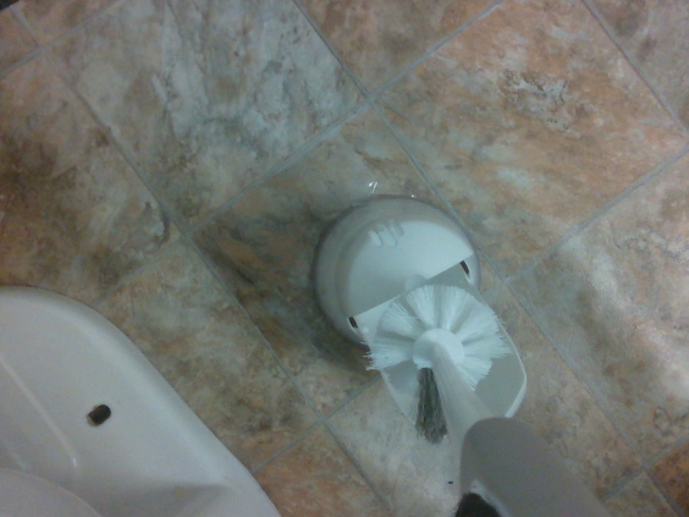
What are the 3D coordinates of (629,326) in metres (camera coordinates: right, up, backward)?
(0.245, -0.059, -0.643)

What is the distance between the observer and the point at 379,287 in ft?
1.514

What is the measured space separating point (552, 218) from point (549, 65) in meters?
0.132

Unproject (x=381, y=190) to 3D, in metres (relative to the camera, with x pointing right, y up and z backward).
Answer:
(0.032, 0.060, -0.642)

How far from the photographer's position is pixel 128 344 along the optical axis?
63.7cm

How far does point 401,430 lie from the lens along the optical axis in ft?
2.122

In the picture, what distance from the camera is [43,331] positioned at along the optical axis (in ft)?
2.040

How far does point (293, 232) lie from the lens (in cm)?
64.2

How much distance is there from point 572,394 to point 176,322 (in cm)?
34.7

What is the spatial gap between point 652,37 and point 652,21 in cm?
1.4

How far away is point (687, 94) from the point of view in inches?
25.25

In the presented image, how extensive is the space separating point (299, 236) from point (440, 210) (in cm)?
12.4

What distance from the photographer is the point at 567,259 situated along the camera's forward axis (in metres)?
0.642

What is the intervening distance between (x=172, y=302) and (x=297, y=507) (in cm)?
20.7

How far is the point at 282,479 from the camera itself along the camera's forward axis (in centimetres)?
64.6

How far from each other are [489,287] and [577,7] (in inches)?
9.98

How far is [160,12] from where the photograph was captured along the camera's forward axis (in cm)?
63.5

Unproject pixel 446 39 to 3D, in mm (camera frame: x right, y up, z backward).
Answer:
(88, 189, -637)
